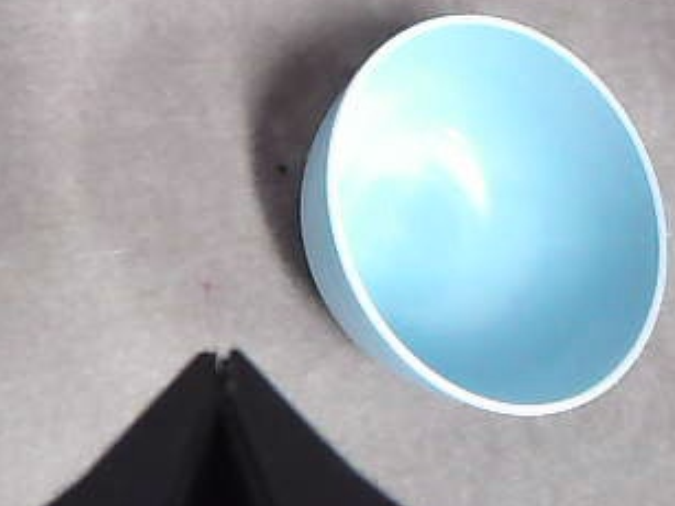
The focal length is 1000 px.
what depth is the spot at (539,207) at
In centimetres, please. No need to be exact. Reply in plain English. Answer: Along the camera's viewing axis, the spot at (539,207) is 35 centimeters out.
Calculate the distance from the spot at (508,113) to the spot at (403,454). In centimetres, please. No need to be exact. Reply in plain English. Answer: The vector from the spot at (508,113) to the spot at (403,454) has a length of 12 centimeters.
please estimate depth for the spot at (262,331)
In centimetres, please. No need to be exact. Reply in plain English. Answer: The distance between the camera and the spot at (262,331) comes out to 31 centimeters.
The spot at (403,454) is how far from the camera, in centimetres? No need to be exact. Reply in plain English. Answer: The spot at (403,454) lies at roughly 33 centimeters from the camera.
